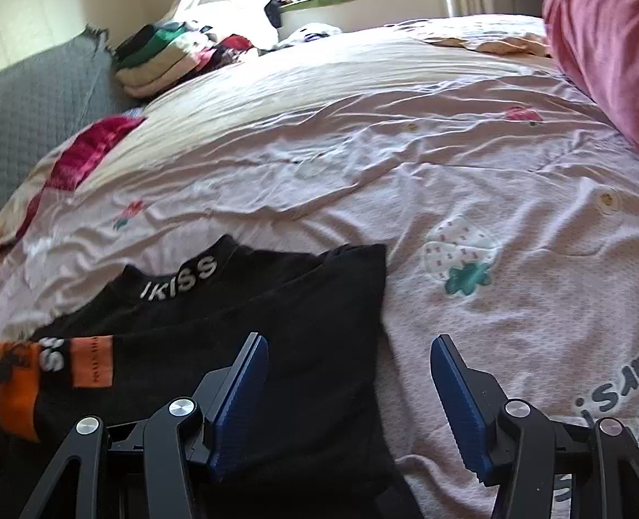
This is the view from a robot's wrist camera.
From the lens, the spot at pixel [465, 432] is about 0.073 metres away.
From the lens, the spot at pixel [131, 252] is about 0.394 metres away.
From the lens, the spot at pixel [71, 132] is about 1.123 metres away.
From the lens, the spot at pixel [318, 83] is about 0.715 metres away.
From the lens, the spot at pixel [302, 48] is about 1.238 metres away.
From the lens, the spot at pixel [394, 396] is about 0.177 metres away.
